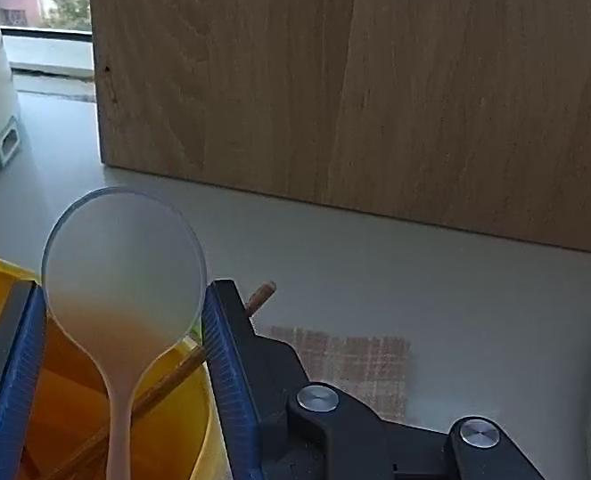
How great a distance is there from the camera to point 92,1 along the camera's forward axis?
320 millimetres

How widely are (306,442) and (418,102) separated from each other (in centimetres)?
30.0

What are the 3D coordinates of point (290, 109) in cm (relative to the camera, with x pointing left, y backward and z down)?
(0.2, -36.1, -8.6)

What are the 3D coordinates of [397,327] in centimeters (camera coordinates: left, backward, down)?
(-6.8, -35.1, 5.7)

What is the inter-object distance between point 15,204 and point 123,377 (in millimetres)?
309

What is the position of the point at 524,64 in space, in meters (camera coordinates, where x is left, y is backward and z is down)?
(-0.155, -0.322, -0.102)

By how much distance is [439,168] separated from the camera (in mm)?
378

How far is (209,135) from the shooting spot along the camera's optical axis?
380 mm

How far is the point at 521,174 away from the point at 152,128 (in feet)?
0.892

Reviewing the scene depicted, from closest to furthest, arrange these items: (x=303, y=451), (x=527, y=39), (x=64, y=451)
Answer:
(x=303, y=451), (x=64, y=451), (x=527, y=39)

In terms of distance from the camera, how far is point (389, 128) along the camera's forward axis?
1.189ft

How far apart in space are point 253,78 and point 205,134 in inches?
2.29

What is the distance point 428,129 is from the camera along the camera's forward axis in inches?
14.18

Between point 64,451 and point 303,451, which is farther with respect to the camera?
point 64,451

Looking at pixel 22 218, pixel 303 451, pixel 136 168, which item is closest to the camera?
pixel 303 451

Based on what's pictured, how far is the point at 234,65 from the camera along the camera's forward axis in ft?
1.126

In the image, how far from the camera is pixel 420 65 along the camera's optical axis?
33.1 cm

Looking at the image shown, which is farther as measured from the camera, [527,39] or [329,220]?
[329,220]

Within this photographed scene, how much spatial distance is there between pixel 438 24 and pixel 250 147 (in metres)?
0.156

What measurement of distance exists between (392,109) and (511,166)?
0.100m

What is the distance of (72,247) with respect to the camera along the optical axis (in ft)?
0.366

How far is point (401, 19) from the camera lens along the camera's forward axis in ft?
1.025

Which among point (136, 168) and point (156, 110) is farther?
point (136, 168)
